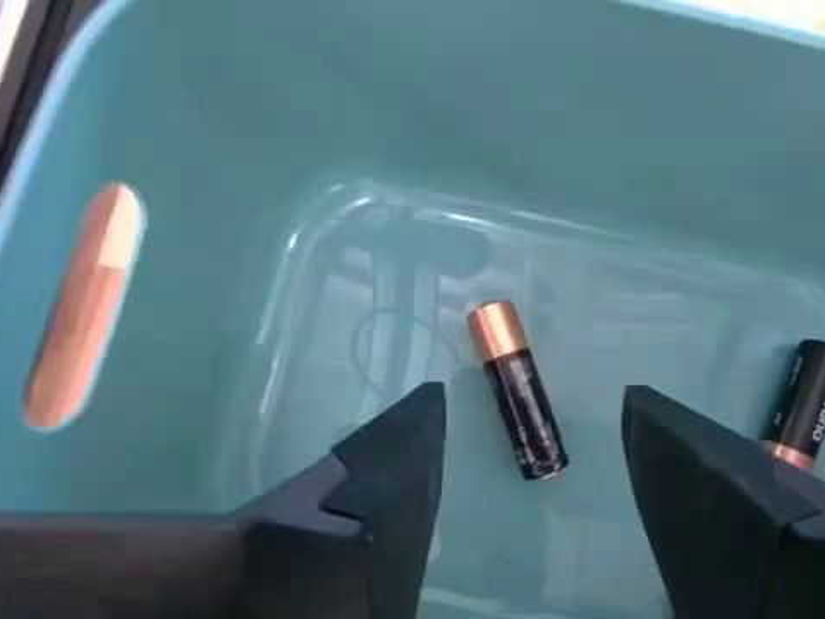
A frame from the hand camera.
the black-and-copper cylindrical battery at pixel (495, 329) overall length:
4.8 centimetres
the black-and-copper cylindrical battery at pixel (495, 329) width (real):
1.2 centimetres
